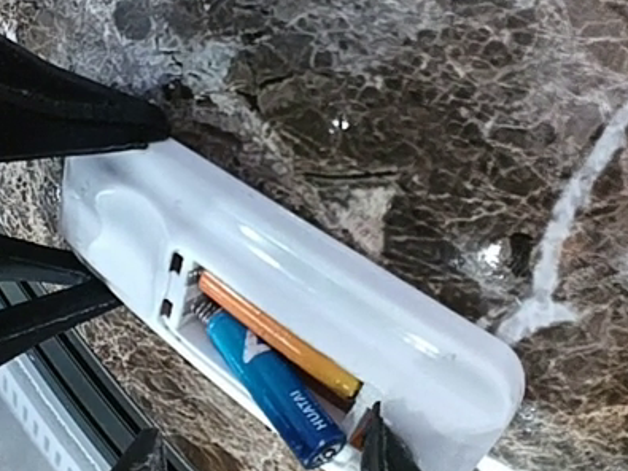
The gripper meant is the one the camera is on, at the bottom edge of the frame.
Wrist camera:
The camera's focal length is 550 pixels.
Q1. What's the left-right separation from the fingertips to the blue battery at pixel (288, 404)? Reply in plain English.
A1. 0.2 in to the right or so.

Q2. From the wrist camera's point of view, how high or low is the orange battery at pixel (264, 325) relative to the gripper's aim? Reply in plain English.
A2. Approximately 0.5 in up.

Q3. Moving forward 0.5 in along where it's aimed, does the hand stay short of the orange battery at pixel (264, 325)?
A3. yes

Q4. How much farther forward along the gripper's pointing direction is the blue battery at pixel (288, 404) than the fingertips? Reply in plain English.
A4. About 0.4 in.

